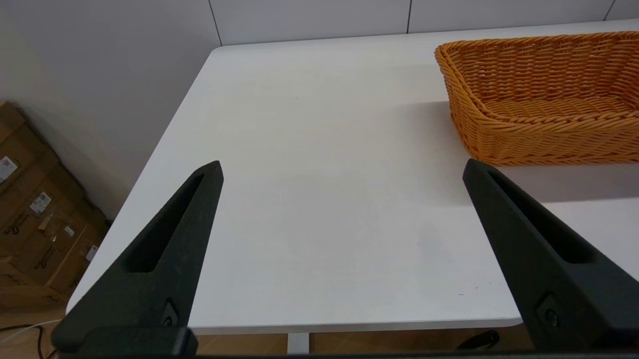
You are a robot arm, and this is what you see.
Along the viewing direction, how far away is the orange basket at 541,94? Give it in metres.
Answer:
0.482 m
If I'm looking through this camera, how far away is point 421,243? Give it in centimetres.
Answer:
32.1 cm
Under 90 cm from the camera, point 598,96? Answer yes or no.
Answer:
yes
